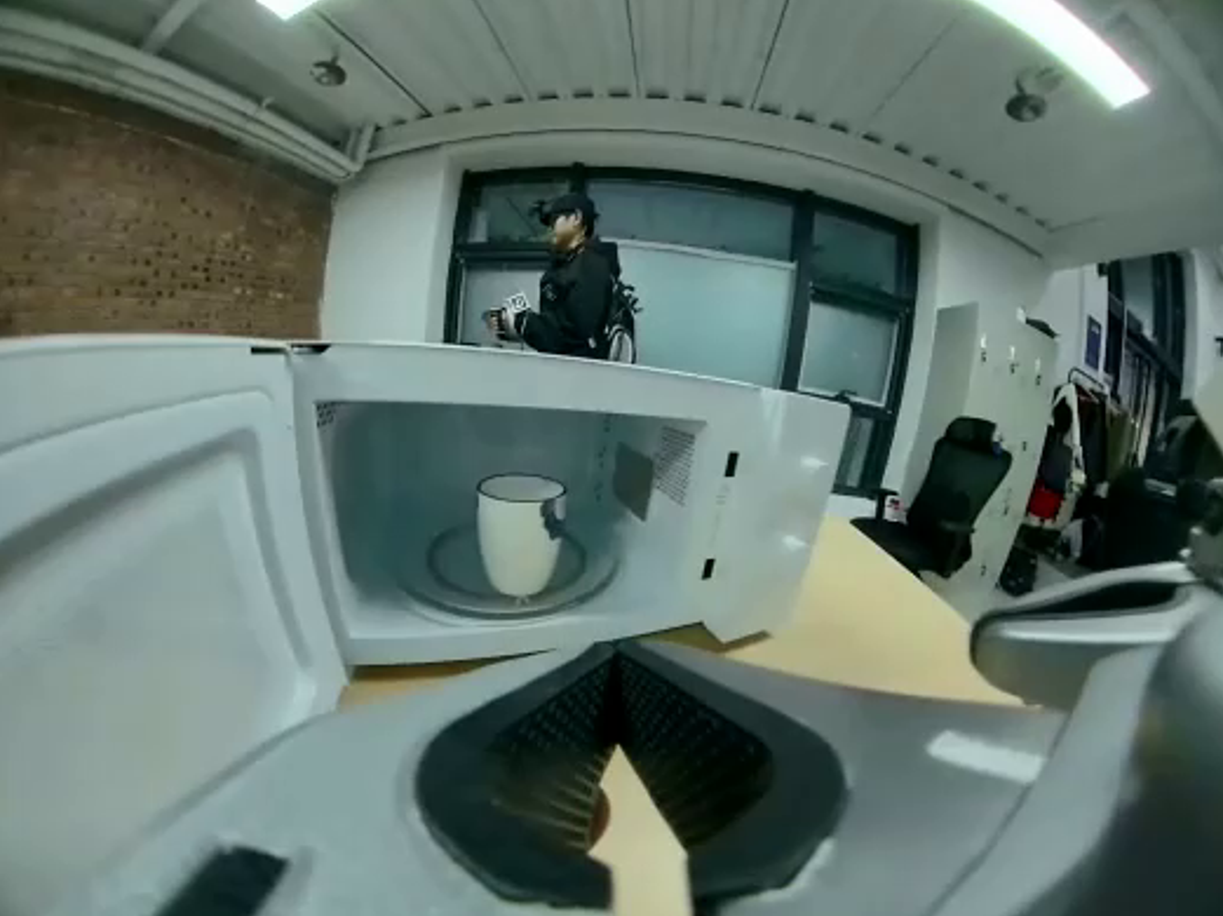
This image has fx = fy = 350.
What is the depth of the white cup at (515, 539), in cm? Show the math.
Actual span ≈ 7.1 cm
Opposite edges: (477, 539), (562, 539)
Span in the image = 562 − 477 = 85 px
Depth = focal length × actual span ÷ span in the image = 350 × 7.1 ÷ 85 = 29.2 cm
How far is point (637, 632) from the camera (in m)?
0.319
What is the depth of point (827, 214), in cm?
207.4
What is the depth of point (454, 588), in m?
0.309
